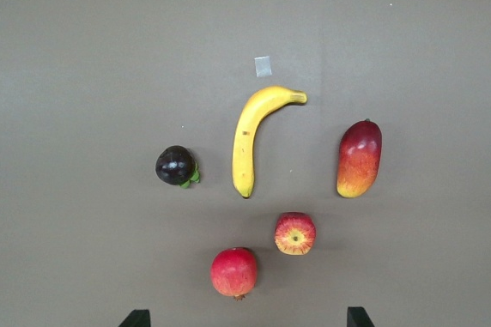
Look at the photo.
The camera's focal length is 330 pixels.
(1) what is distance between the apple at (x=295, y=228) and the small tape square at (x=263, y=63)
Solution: About 26.5 centimeters.
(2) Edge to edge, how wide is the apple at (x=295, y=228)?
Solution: About 6.3 centimeters.
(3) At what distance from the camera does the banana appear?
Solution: About 50.6 centimeters.
